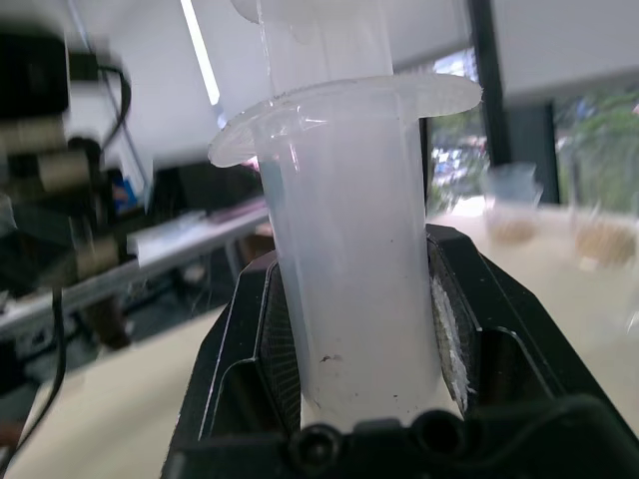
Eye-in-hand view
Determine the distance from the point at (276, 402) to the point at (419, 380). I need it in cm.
It comes to 3.5 centimeters.
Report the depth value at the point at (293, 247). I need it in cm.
Around 8.0 centimeters.
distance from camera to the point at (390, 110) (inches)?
2.9 inches from the camera.
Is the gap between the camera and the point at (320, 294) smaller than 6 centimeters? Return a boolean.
False
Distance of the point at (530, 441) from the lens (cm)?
I'd say 5.5 centimeters.
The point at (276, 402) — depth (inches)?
The camera is 2.5 inches from the point at (276, 402).
